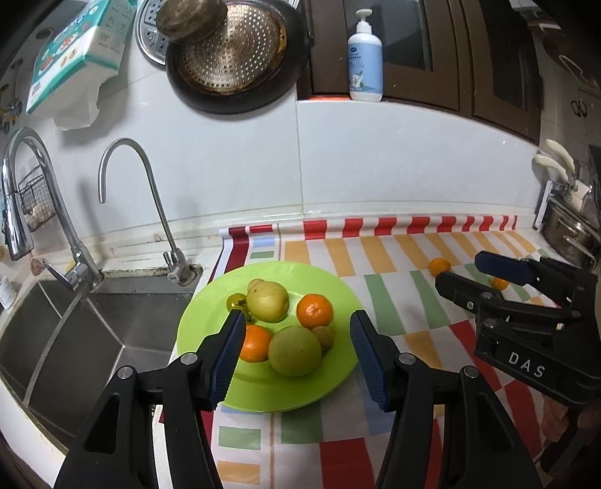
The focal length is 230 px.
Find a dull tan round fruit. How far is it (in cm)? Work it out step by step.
Position in the image: (268, 301)
Endpoints: (246, 301), (289, 301)
Apparent size = 289 - 246 = 43 px
True size ≈ 4.8 cm
Distance from the camera = focal length * true size / apparent size = 230 * 4.8 / 43 = 25.7 cm
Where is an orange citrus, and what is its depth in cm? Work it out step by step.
Position in the image: (314, 309)
Endpoints: (296, 314), (332, 306)
Apparent size = sqrt((332 - 296)^2 + (314 - 306)^2) = 37 px
True size ≈ 4.1 cm
Distance from the camera = focal length * true size / apparent size = 230 * 4.1 / 37 = 25.5 cm
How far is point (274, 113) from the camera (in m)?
0.317
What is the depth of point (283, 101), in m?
0.307
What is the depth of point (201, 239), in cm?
42.9
